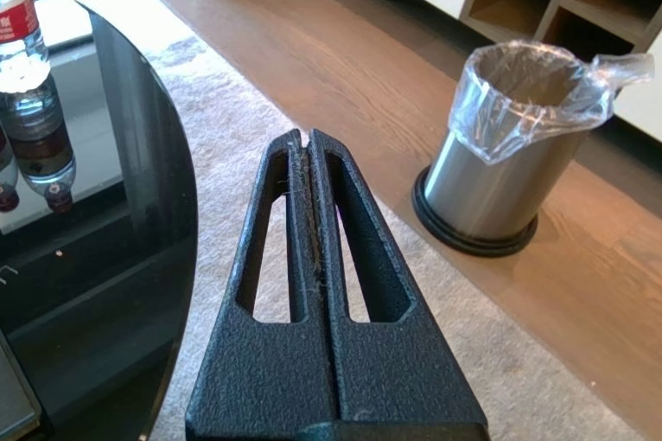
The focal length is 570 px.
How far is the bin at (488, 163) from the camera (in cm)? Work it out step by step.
Physical span: about 37.3 cm
Opposite edges: (435, 236), (570, 53)
Span in the image = sqrt((570 - 435)^2 + (236 - 53)^2) = 227 px
Distance = focal length * physical span / span in the image = 570 * 37.3 / 227 = 93.7 cm
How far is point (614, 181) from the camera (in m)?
1.148
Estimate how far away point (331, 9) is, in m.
1.553
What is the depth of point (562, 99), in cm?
90.1
